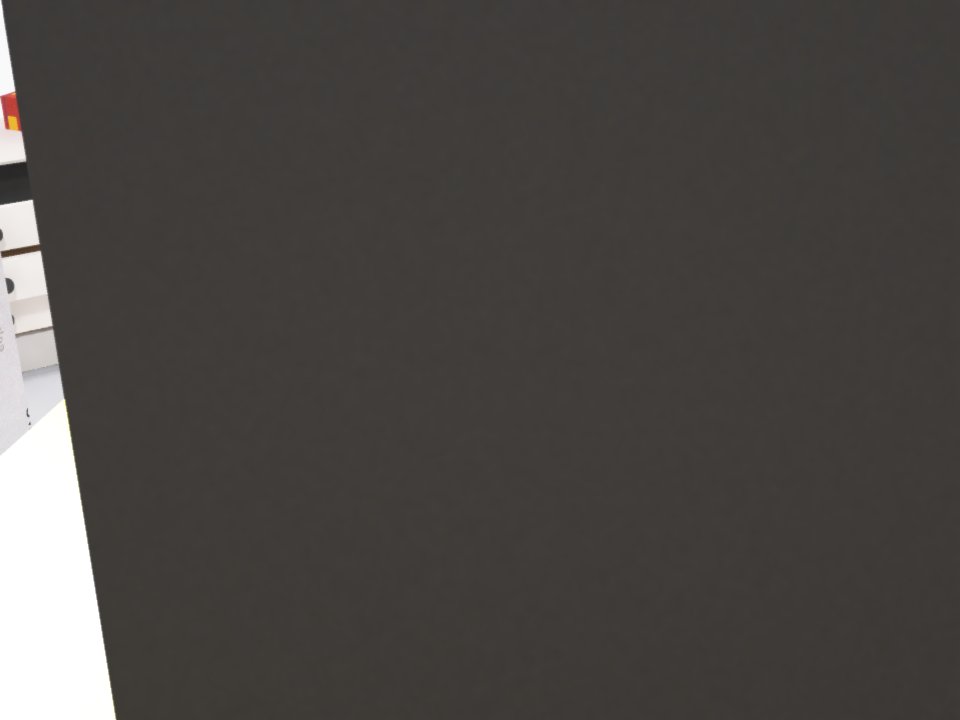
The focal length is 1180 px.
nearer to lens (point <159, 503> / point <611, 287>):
Point <611, 287>
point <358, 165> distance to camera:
18.4 centimetres
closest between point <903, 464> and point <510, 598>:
Point <903, 464>
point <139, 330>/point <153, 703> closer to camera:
Point <139, 330>
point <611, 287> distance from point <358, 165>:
4.4 centimetres
